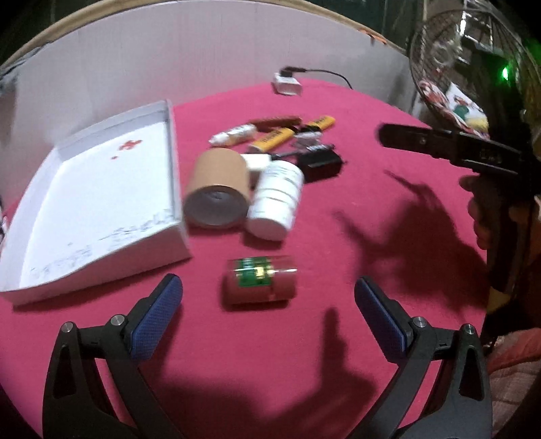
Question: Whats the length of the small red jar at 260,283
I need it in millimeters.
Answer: Somewhere around 41 millimeters.

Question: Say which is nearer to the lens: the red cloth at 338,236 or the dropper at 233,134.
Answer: Looks like the red cloth.

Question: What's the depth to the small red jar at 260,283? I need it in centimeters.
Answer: That's 11.4 centimeters.

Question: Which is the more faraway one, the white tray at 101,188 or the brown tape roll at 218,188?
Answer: the white tray

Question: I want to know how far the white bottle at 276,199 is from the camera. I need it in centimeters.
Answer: About 14.5 centimeters from the camera.

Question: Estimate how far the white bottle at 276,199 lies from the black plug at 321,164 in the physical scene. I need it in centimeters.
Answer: Just about 8.1 centimeters.

